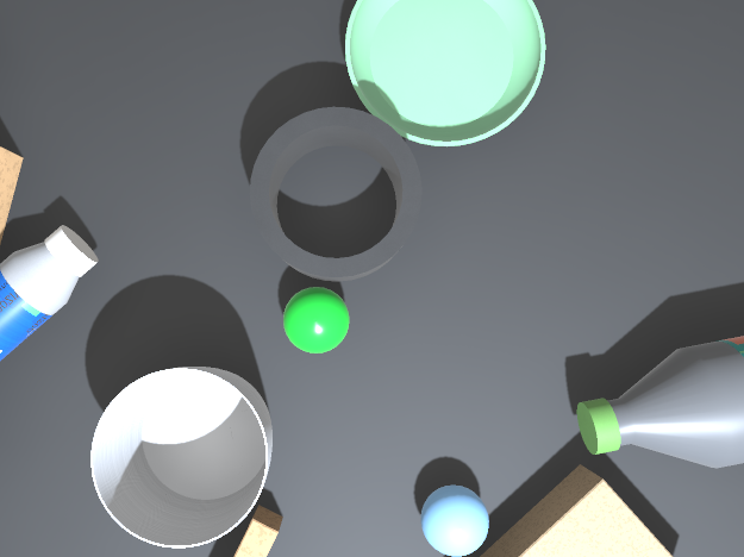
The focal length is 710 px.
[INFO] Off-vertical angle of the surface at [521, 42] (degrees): 50
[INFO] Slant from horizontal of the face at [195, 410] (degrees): 0
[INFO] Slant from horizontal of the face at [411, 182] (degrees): 0
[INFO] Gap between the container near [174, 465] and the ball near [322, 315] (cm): 3.6
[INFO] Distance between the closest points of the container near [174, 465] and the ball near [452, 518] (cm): 9.5
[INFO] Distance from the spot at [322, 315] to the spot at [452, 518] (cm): 13.6
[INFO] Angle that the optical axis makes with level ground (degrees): 86
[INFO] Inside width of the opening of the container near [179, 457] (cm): 9.0
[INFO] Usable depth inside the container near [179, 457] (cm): 7.1
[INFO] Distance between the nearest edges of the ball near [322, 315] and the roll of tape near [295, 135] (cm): 0.5
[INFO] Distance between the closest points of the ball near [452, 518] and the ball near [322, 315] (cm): 10.4
